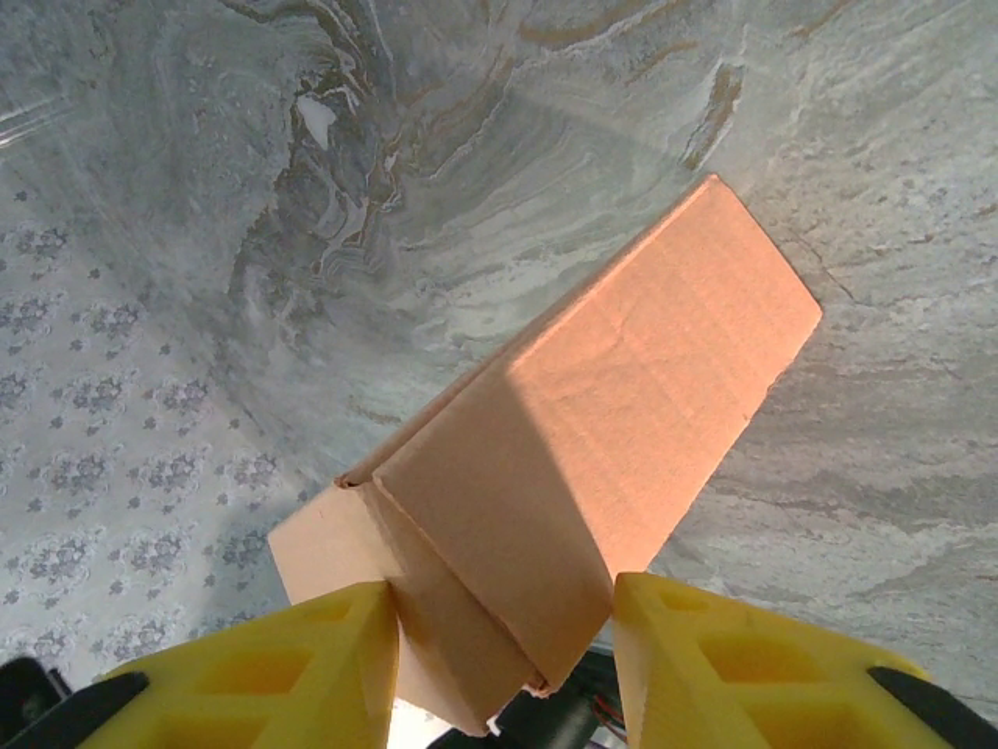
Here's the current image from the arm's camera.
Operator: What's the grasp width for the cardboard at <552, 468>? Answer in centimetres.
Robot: roughly 4.4 centimetres
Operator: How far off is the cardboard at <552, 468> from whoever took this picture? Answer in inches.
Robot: roughly 3.7 inches
